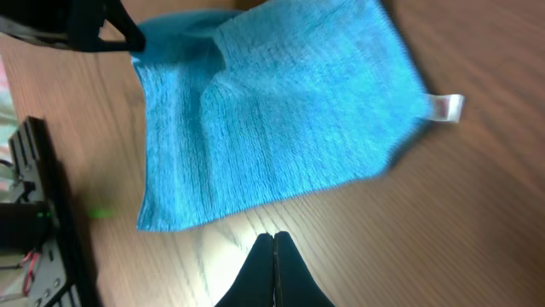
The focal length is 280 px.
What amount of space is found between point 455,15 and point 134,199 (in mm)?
369

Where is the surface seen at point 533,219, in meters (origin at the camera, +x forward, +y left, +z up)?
(0.173, -0.167, -0.042)

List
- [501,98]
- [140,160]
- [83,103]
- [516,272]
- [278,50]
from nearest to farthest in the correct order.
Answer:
[516,272], [501,98], [278,50], [140,160], [83,103]

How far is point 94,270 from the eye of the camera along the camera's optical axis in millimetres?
334

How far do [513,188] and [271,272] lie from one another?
196 millimetres

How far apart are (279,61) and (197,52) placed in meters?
0.103

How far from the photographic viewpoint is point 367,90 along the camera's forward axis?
23.4 centimetres

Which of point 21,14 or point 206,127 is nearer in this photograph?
point 21,14

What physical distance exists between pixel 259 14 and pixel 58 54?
44.0 centimetres

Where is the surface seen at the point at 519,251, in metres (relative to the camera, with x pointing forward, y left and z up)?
(0.173, -0.157, -0.063)

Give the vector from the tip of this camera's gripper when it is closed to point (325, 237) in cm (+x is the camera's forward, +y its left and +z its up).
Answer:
(13.0, -4.6, -3.5)

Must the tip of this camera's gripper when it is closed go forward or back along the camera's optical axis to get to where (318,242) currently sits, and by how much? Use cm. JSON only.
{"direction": "forward", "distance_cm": 13.2}

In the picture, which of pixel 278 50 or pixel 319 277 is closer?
pixel 319 277

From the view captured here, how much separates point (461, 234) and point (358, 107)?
0.392 feet

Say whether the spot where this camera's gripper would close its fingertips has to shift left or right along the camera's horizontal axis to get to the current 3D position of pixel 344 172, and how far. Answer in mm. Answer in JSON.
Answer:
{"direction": "right", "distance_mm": 62}

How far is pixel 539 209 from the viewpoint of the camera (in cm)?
17.3

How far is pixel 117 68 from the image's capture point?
40.3cm

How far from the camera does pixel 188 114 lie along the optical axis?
29.9 cm

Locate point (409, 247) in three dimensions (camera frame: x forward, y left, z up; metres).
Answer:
(0.198, -0.101, -0.069)

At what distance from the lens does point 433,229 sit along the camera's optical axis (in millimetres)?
195

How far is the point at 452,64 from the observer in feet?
0.699

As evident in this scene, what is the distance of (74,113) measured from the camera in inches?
16.82

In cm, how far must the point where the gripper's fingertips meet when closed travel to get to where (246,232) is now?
16.8

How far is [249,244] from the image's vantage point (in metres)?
0.253

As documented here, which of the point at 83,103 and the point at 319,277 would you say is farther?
the point at 83,103

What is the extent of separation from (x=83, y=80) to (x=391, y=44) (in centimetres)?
45.1

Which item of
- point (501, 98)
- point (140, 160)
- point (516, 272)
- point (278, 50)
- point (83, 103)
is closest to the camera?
point (516, 272)
